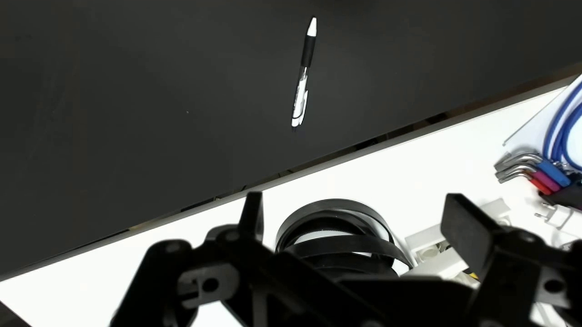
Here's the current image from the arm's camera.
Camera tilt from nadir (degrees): 32 deg
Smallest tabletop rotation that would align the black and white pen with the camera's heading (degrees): 12 deg
